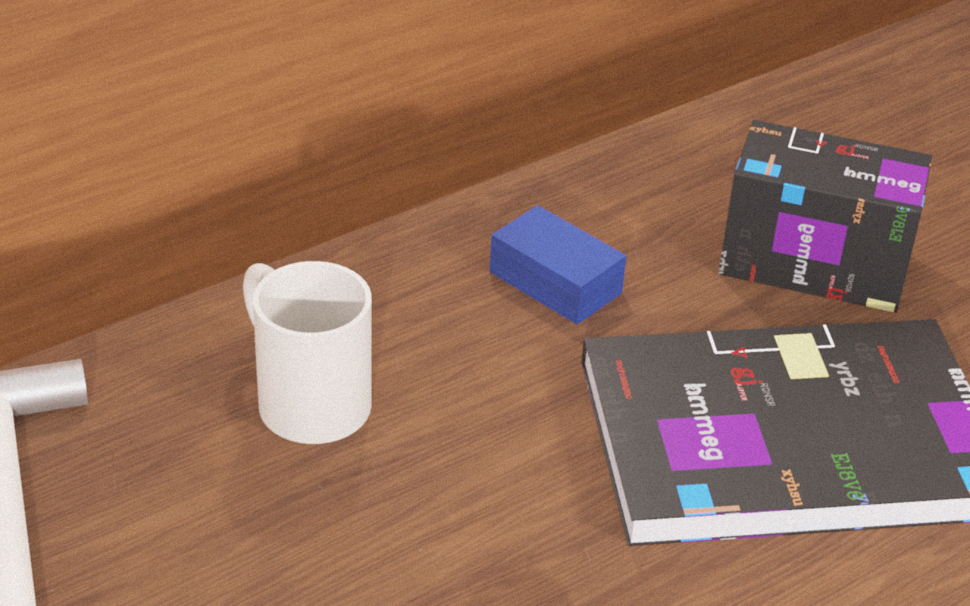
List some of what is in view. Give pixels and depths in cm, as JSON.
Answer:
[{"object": "mug", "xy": [311, 366], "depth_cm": 99.0}, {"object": "box", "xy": [824, 215], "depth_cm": 111.1}]

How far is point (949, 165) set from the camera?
1.271 metres

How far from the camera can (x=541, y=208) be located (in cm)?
116.0

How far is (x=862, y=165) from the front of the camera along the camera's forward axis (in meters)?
1.124

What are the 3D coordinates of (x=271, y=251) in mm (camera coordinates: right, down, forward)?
(-181, -43, 1512)

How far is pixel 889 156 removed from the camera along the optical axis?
1.133 metres

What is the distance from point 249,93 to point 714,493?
0.589 metres

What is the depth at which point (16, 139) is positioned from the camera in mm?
1295

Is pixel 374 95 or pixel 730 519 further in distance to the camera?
pixel 374 95

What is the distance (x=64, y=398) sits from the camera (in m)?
1.027

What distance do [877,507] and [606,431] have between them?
15.8 cm

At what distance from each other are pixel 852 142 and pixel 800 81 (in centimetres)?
21.5

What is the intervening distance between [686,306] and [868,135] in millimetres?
251

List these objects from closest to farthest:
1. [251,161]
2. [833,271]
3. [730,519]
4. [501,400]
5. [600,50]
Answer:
[730,519] < [501,400] < [833,271] < [251,161] < [600,50]

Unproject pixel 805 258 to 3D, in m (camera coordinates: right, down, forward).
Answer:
(0.204, -0.028, 1.135)

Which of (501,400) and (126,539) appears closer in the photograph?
(126,539)

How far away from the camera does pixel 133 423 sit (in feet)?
3.395

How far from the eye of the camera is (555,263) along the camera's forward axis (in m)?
1.116
